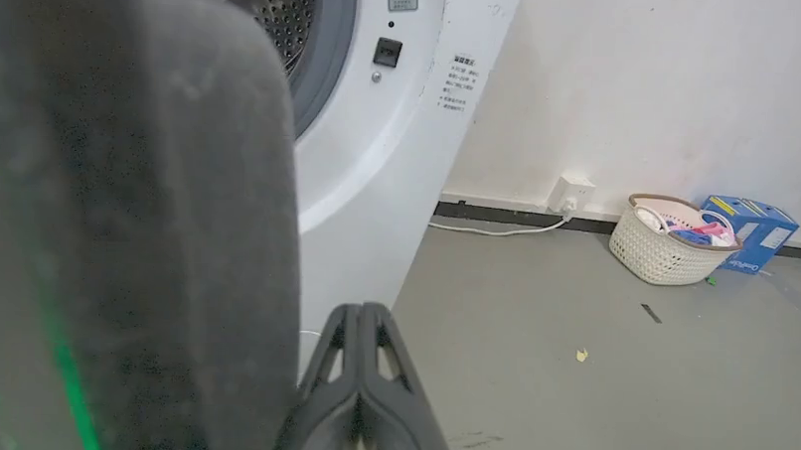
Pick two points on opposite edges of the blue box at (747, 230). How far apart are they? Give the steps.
Real size ≈ 20.8 cm
Endpoints: (739, 270), (753, 201)
Apparent size = √((753 - 739)² + (270 - 201)²) = 70 px
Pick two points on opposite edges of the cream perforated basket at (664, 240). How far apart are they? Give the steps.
Real size ≈ 27.5 cm
Endpoints: (618, 223), (721, 262)
Apparent size = √((721 - 618)² + (262 - 223)²) = 110 px
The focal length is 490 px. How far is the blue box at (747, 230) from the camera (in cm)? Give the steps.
Distance from the camera = focal length × real size / apparent size = 490 × 20.8 / 70 = 145.6 cm
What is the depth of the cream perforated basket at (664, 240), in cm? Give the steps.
Distance from the camera = focal length × real size / apparent size = 490 × 27.5 / 110 = 122.5 cm
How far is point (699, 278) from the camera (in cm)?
129.3
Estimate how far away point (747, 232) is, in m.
1.349
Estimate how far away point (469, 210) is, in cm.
124.5
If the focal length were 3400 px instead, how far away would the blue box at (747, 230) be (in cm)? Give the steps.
Distance from the camera = focal length × real size / apparent size = 3400 × 20.8 / 70 = 1010.3 cm
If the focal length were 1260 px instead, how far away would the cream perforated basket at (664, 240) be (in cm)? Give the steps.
Distance from the camera = focal length × real size / apparent size = 1260 × 27.5 / 110 = 315.0 cm
